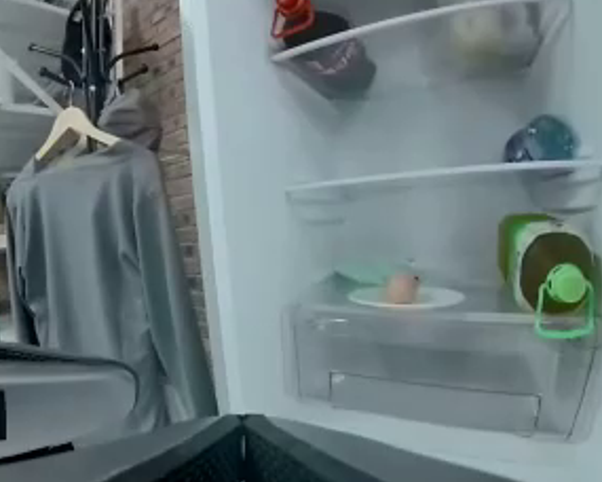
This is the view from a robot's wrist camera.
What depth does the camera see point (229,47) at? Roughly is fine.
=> 367 mm
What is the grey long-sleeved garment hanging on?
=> Hanger
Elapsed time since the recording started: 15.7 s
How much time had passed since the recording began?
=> 15.7 seconds had passed since the recording began.
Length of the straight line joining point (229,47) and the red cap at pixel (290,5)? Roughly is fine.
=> 112 mm
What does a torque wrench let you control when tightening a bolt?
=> It lets you control how much turning force is applied to the bolt.
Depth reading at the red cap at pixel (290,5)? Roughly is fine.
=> 391 mm
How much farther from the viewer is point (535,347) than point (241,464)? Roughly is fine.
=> 227 mm
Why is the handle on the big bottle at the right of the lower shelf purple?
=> It isn't purple; the handle on that bottle is bright green.
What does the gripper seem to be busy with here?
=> Reaching into an open fridge
